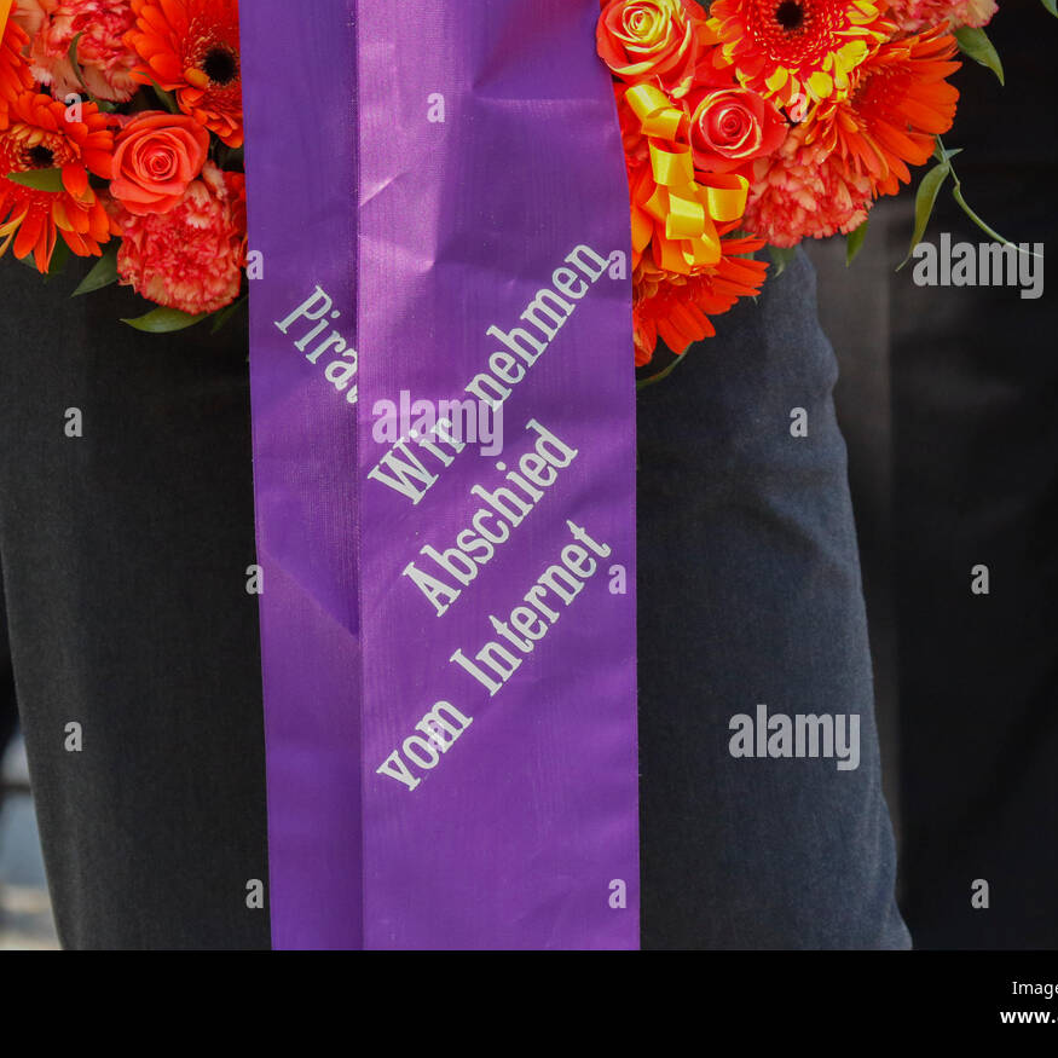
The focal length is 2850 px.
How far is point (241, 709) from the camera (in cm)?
147.3
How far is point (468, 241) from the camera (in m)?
1.31
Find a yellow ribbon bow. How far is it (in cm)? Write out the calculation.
Position in the image: (678, 190)
Edges: (651, 84), (699, 267)
Apparent span = √((699 - 651)² + (267 - 84)²) = 189 px
True span ≈ 8.8 cm
Depth = focal length · true span / apparent span = 2850 · 8.8 / 189 = 132.7 cm
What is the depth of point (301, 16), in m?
1.31
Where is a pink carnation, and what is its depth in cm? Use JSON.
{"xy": [86, 13], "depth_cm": 131.6}
